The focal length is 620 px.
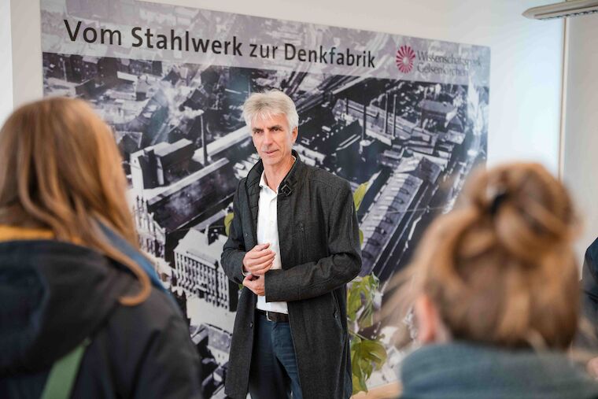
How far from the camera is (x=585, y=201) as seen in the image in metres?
4.88

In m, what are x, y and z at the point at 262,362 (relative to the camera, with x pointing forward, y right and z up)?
(2.80, -0.17, -0.74)

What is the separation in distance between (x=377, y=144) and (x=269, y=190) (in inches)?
57.3

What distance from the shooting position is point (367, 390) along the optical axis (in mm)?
3559

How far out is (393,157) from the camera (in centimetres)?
418

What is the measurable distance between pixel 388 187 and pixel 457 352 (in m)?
3.34

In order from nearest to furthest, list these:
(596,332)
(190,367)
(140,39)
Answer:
(190,367) < (596,332) < (140,39)

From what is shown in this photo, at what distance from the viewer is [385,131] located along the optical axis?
4121 mm

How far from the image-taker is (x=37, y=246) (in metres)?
1.12

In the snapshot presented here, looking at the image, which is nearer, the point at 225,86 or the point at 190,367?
the point at 190,367

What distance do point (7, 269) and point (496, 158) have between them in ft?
13.7

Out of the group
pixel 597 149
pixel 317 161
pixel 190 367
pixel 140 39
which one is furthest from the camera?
pixel 597 149

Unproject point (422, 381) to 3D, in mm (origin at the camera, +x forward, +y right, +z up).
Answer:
(880, 175, -258)

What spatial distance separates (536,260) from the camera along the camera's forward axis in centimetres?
86

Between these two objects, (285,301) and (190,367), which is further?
(285,301)

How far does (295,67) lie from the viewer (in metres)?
3.66

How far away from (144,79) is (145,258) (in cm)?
203

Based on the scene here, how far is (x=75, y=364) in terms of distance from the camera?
3.79 ft

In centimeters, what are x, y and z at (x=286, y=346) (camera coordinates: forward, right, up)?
(272, -6, -65)

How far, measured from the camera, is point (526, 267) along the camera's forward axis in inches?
33.9

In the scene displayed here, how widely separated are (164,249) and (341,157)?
4.20ft

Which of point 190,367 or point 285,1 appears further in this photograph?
point 285,1

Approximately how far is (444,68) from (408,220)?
43.6 inches
